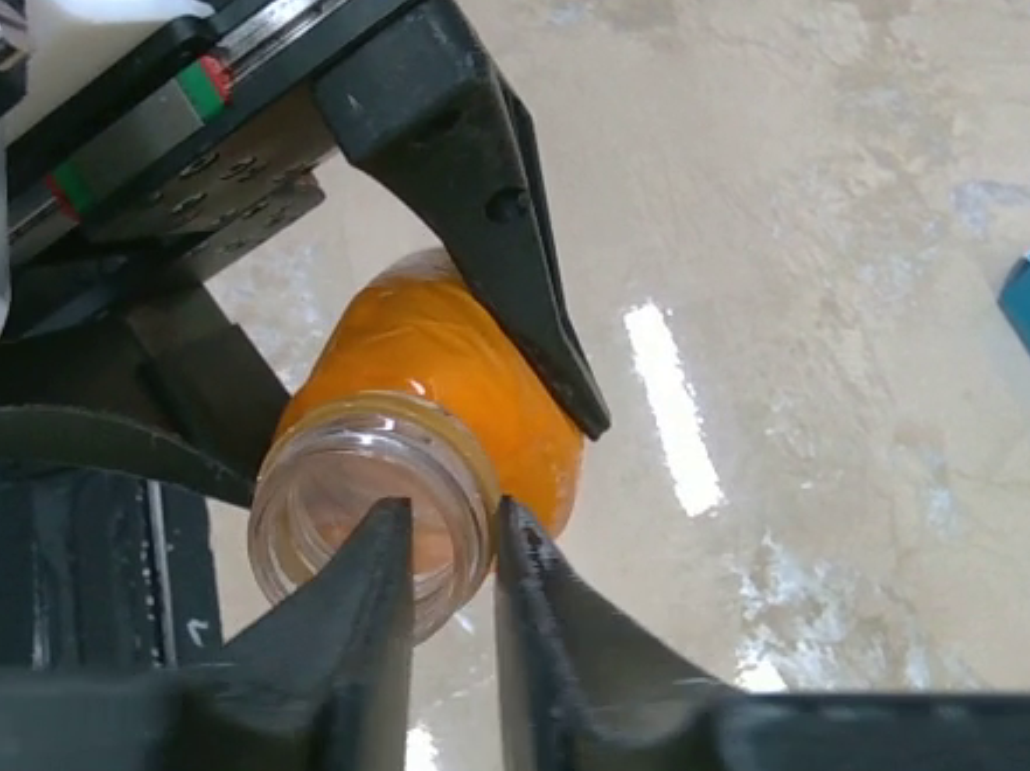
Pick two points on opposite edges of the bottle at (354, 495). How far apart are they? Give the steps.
Real span ~ 6.2 cm
Edge pixels: (256, 574), (524, 360)
Span in pixels = sqrt((524 - 256)**2 + (574 - 360)**2) = 343 px
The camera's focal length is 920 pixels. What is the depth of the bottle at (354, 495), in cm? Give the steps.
Distance from the camera = focal length * real span / span in pixels = 920 * 6.2 / 343 = 16.6 cm
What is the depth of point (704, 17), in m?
0.52
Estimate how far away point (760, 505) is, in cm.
42.8
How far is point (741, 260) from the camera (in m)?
0.47
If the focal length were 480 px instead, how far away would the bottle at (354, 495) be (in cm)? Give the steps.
Distance from the camera = focal length * real span / span in pixels = 480 * 6.2 / 343 = 8.7 cm
